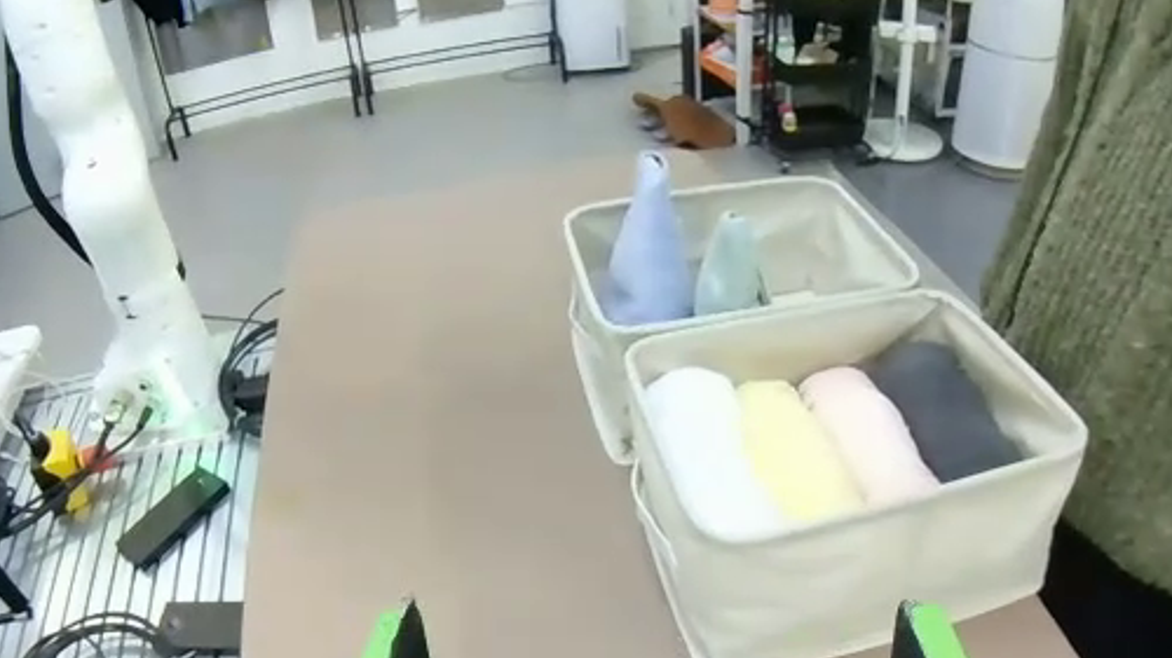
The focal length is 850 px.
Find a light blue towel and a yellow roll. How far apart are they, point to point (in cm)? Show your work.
Light blue towel: at (727, 286), depth ≈ 67.0 cm
Yellow roll: at (800, 469), depth ≈ 58.1 cm
Gap in the image plane ≈ 14.3 cm
Depth gap = 67.0 - 58.1 = 8.9 cm
Straight-line distance = √(gap in the image plane² + depth gap²) = √(14.3² + 8.9²) = 16.8 cm
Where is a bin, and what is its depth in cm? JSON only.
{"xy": [770, 607], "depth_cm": 51.0}
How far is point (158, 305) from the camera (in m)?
0.931
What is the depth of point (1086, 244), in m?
0.564
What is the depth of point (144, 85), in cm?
364.7
